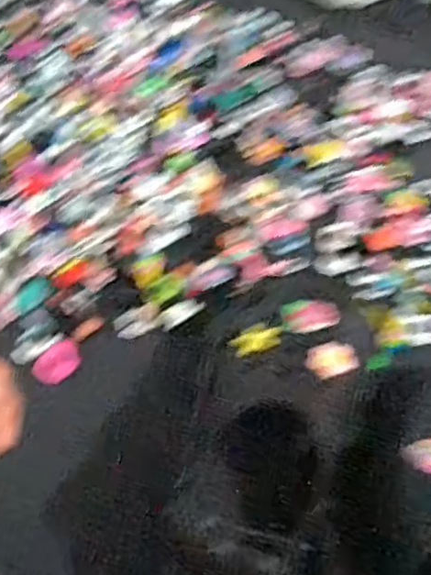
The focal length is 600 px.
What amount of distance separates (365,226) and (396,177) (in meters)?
0.068

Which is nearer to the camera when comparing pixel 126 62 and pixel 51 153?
pixel 51 153

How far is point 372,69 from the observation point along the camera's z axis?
721 mm

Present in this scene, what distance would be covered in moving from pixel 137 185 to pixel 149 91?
0.136 metres

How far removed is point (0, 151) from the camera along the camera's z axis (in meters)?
0.598

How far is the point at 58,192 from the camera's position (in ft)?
1.902

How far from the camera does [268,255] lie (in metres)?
0.560

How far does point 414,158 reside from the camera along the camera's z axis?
64.6cm

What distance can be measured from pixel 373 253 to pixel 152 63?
0.332m

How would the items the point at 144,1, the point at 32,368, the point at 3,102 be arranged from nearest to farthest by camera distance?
1. the point at 32,368
2. the point at 3,102
3. the point at 144,1

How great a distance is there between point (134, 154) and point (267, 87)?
0.600 ft

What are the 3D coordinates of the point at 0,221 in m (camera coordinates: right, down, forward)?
(-0.206, -0.064, 0.556)

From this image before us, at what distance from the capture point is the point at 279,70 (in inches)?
27.66

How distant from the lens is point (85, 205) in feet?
1.880

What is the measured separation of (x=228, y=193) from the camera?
597 millimetres

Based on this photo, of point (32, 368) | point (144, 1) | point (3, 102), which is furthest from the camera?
point (144, 1)

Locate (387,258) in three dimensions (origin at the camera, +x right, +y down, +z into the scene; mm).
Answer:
(155, -29, 567)

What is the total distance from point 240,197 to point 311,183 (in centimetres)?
7.4

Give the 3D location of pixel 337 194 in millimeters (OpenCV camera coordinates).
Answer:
(118, -93, 605)

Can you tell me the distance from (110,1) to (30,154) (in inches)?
11.02

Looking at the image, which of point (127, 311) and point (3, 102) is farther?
point (3, 102)

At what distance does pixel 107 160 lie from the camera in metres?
0.606
